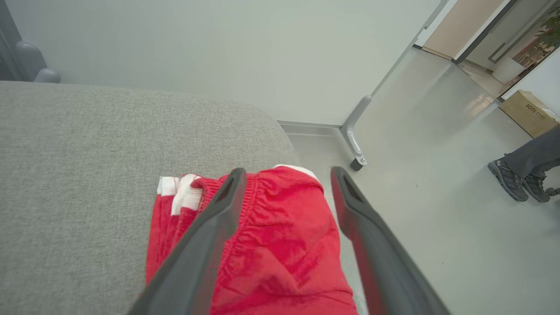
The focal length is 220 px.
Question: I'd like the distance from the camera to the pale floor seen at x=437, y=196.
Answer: From the viewpoint of this photo, the pale floor seen at x=437, y=196 is 102.2 cm away.

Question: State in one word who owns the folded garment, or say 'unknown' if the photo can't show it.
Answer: Unknown

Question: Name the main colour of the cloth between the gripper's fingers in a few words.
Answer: Bright red

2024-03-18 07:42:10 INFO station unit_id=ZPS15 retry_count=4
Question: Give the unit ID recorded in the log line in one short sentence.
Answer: The unit ID is ZPS15.

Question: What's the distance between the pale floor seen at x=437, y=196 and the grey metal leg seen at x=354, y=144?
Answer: Measured point to point, the pale floor seen at x=437, y=196 and the grey metal leg seen at x=354, y=144 are 51.2 cm apart.

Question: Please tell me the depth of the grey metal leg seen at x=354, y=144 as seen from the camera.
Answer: The camera sees the grey metal leg seen at x=354, y=144 at a depth of 93.3 cm.

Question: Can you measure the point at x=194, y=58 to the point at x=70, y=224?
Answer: Taking depth into account, the point at x=194, y=58 and the point at x=70, y=224 are 50.0 cm apart.

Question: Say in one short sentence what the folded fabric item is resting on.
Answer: The folded fabric item is on a grey surface with a rounded corner.

